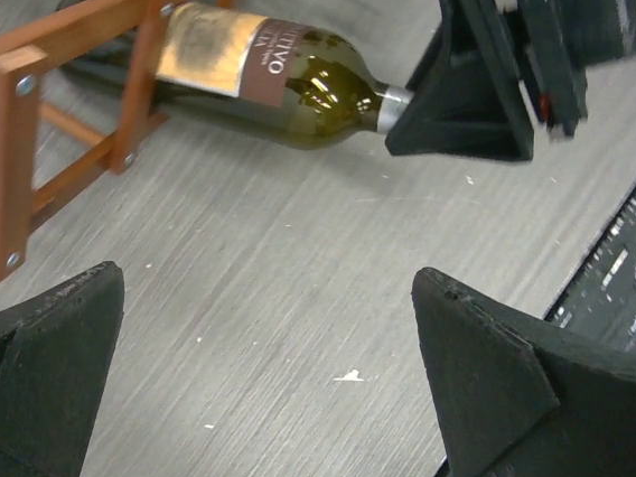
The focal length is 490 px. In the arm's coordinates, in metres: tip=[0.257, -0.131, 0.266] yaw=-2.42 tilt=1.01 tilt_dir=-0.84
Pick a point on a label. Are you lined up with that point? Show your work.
Label: at (230, 47)
Where the gripper would land if lowered straight down: (276, 279)
Error right in the image ≈ -0.024 m
Error up in the image ≈ 0.128 m
Image right, in the arm's axes = (cos(yaw), sin(yaw)) = (cos(-2.42), sin(-2.42)) = (-0.751, -0.661)
Image up, in the arm's axes = (-sin(yaw), cos(yaw)) = (0.661, -0.751)
Move = error right * image right + error up * image up = -0.024 * (-0.751, -0.661) + 0.128 * (0.661, -0.751) = (0.103, -0.080) m
New position = tip + move = (0.257, -0.131) + (0.103, -0.080) = (0.360, -0.211) m
Distance to move = sqrt(0.103^2 + (-0.080)^2) = 0.130 m
Lined up (within 0.02 m)? 0.130 >= 0.02, so no
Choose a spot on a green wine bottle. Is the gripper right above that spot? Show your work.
Green wine bottle: at (269, 77)
Where the gripper would land if lowered straight down: (276, 279)
Error right in the image ≈ -0.002 m
Error up in the image ≈ 0.110 m
Image right, in the arm's axes = (cos(yaw), sin(yaw)) = (cos(-2.42), sin(-2.42)) = (-0.751, -0.661)
Image up, in the arm's axes = (-sin(yaw), cos(yaw)) = (0.661, -0.751)
Move = error right * image right + error up * image up = -0.002 * (-0.751, -0.661) + 0.110 * (0.661, -0.751) = (0.074, -0.081) m
New position = tip + move = (0.257, -0.131) + (0.074, -0.081) = (0.331, -0.212) m
Distance to move = sqrt(0.074^2 + (-0.081)^2) = 0.110 m
Lined up (within 0.02 m)? 0.110 >= 0.02, so no
